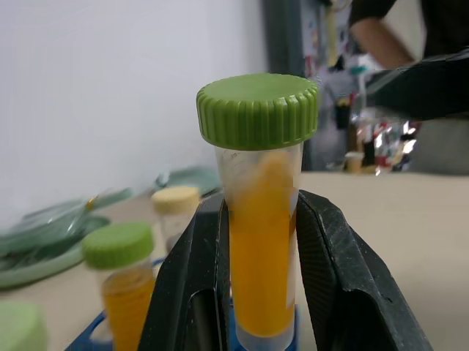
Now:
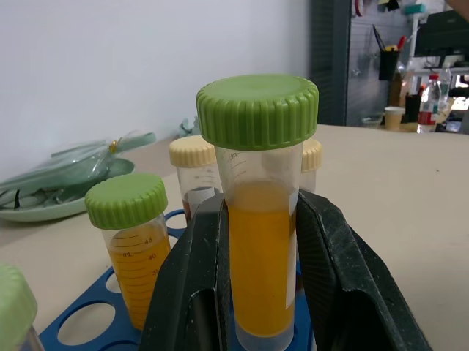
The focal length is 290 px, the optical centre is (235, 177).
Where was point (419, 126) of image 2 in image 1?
[377, 168]
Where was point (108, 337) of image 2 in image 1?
out of view
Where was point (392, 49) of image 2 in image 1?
[343, 104]
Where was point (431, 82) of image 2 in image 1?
[382, 129]
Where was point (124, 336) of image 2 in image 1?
out of view
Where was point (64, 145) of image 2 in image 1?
[37, 206]
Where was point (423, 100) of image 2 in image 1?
[377, 146]
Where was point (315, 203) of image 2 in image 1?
on the gripper
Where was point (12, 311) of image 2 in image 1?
[31, 336]
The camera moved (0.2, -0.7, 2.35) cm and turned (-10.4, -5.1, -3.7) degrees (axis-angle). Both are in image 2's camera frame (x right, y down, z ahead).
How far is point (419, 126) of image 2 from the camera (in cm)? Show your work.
In image 1: (377, 168)
Lens distortion: small
Without the rotation = (377, 168) rotated by (10.4, 5.1, 3.7) degrees = (416, 123)
Shift in x = 416 - 419 = -3 px, too small to triangulate
Depth by eye: about 112.2 cm
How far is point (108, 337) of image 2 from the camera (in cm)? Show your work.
In image 1: out of view, so can't triangulate
Depth by eye: about 14.1 cm
